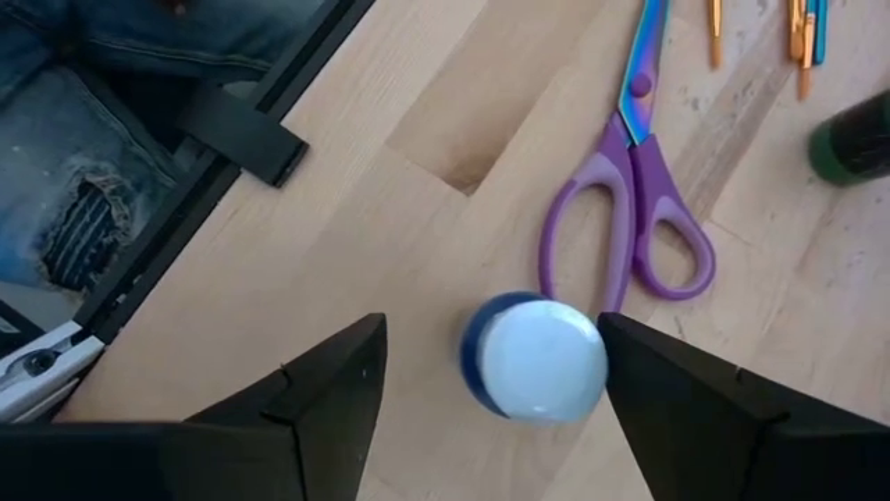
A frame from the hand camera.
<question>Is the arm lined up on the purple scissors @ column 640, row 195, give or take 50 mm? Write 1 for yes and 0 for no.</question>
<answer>0</answer>
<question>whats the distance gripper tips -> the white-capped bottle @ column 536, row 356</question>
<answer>Around 17 mm.</answer>
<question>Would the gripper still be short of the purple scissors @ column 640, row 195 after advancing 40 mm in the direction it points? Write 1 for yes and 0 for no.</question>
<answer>1</answer>
